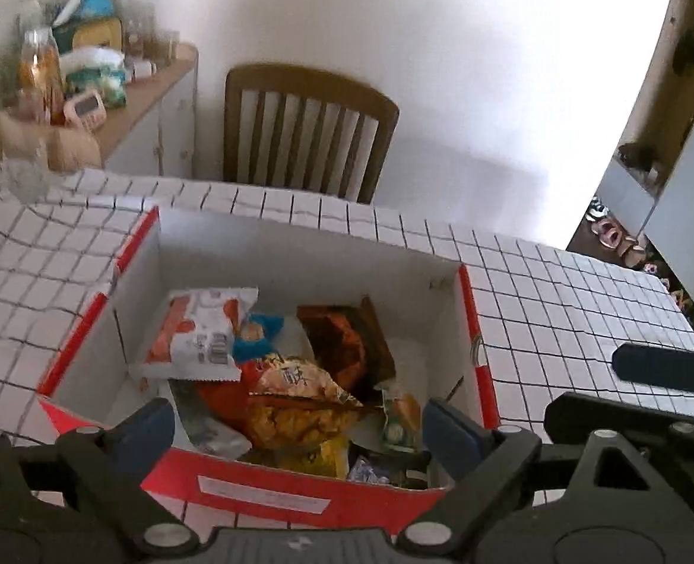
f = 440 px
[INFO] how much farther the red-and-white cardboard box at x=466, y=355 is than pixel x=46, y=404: 124 millimeters
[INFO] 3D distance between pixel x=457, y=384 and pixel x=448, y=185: 1051 millimeters
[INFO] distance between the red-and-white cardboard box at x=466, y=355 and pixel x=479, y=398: 48 millimeters
